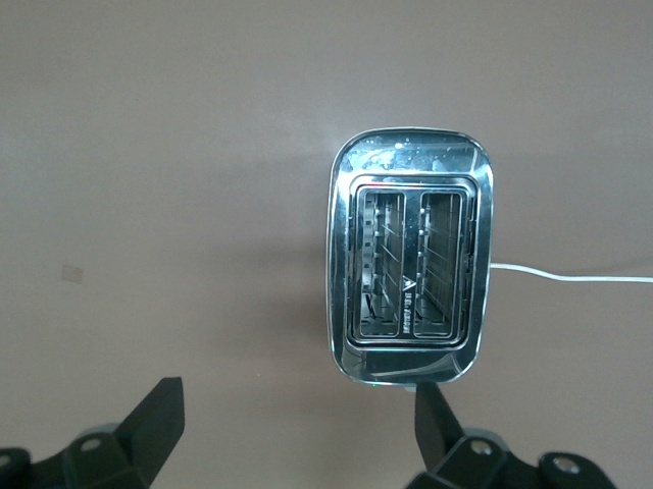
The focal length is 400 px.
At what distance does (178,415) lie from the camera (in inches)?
5.75

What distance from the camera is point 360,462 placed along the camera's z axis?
0.60m

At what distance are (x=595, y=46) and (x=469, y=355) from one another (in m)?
0.44

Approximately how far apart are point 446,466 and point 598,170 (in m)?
0.58

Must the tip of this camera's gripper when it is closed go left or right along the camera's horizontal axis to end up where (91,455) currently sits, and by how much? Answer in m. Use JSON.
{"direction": "left", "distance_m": 0.051}

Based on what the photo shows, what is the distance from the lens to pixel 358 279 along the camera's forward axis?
0.38m

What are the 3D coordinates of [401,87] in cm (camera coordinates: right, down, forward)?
(9.6, -21.1, 52.2)

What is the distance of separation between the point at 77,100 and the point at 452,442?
611 mm

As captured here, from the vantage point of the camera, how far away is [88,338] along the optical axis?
570 millimetres

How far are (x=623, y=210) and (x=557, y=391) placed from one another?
279 mm

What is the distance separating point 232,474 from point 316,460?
13.3 cm

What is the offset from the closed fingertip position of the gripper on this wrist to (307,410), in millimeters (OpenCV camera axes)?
(-21, 186, 424)

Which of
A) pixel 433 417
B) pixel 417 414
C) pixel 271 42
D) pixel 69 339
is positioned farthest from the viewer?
pixel 69 339

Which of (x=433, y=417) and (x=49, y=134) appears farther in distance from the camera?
(x=49, y=134)

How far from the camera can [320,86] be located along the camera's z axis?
52.2cm

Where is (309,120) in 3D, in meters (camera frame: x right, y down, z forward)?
(-0.026, -0.168, 0.528)

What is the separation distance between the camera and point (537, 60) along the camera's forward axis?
51.6 centimetres

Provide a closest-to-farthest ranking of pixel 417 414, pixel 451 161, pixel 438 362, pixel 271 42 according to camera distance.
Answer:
pixel 417 414 → pixel 451 161 → pixel 438 362 → pixel 271 42

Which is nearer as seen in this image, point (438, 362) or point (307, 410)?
point (438, 362)

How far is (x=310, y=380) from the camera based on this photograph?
0.58m

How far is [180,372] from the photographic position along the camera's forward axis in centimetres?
57.9

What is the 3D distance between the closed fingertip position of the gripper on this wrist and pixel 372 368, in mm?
239

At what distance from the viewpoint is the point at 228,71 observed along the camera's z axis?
0.52 metres

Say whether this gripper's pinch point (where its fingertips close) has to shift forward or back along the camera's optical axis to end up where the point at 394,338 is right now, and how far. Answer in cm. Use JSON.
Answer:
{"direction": "forward", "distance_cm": 22.3}

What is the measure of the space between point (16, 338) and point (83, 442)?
1.982 feet

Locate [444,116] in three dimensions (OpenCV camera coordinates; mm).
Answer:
(154, -174, 527)

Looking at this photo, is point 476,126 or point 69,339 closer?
point 476,126
